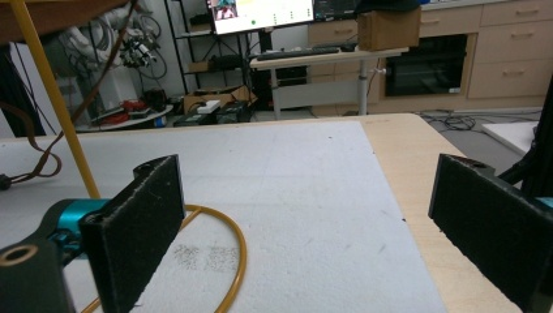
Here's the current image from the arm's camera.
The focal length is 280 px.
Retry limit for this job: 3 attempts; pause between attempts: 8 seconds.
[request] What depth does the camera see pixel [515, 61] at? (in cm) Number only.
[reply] 226.1
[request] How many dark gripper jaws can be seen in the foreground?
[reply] Two
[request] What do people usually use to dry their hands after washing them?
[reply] A towel
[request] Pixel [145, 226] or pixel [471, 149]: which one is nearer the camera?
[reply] pixel [145, 226]
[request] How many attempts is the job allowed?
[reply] 3 attempts
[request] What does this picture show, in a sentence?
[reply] A gripper's two dark jaws are open above a table with a white surface, with a cluttered workspace behind it.
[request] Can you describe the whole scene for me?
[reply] Two dark gripper jaws frame a white-topped table with a pale wooden edge and a looping yellowish-brown cable on the left. Behind it are a lit screen, a desk, shelving and some machinery. Pale wooden cabinets with drawers line the back on the right.
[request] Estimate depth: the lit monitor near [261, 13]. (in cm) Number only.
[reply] 168.0
